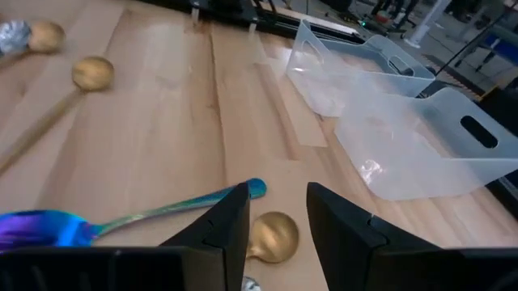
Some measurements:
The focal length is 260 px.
Input: If the picture loses rows of pixels from its top, does the gold spoon at x=273, y=234 outlast the patterned teal handle at x=260, y=189?
Output: Yes.
Input: If a visual-servo error is the teal-handled spoon at x=33, y=227's pixel position minus the gold spoon at x=273, y=234's, does the x part of that error point left or right?
Output: Left.
Input: Is the teal-handled spoon at x=33, y=227's center x pixel coordinate greater than the gold spoon at x=273, y=234's?
Output: No.
